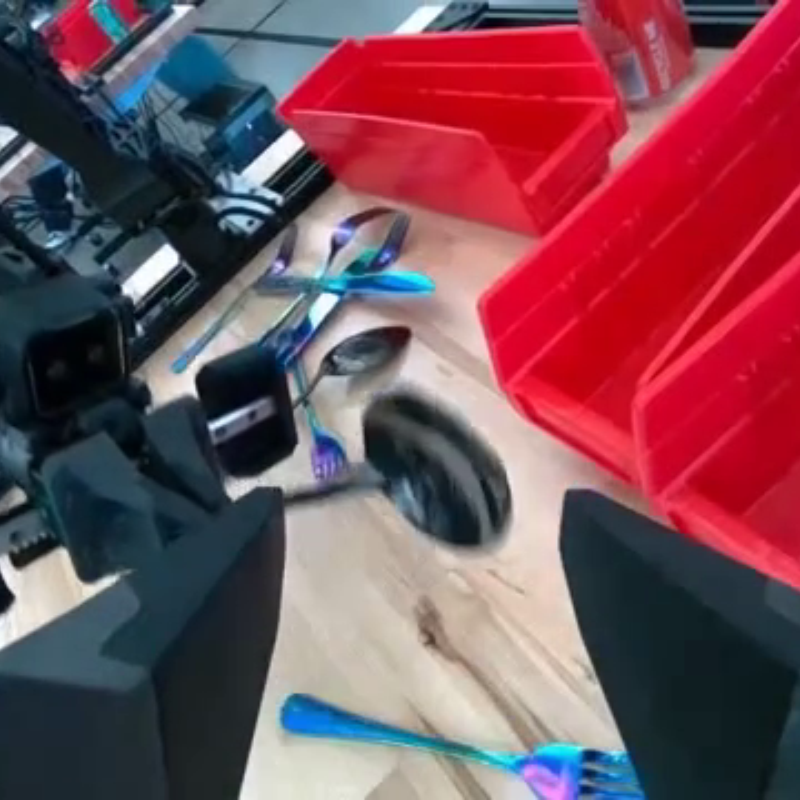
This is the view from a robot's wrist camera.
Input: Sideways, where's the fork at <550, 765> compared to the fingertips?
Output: right 6.8 centimeters
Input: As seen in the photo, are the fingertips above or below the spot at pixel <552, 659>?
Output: above
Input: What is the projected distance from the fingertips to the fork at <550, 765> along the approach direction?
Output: 13.4 centimeters
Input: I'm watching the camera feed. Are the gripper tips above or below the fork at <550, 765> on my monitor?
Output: above
